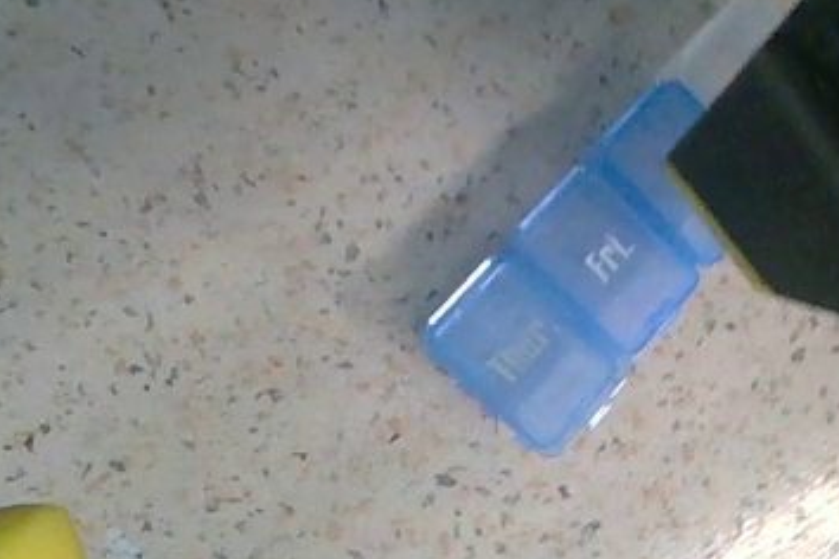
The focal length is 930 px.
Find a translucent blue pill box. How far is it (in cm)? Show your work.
Pixel: (541, 332)
Edge pixels: (540, 204), (668, 325)
Size in the image = √((668 − 540)² + (325 − 204)²) = 176 px
True size ≈ 4.0 cm
Depth = focal length × true size / size in the image = 930 × 4.0 / 176 = 21.1 cm
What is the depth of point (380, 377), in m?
0.216
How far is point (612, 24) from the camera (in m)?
0.235
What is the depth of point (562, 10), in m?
0.232
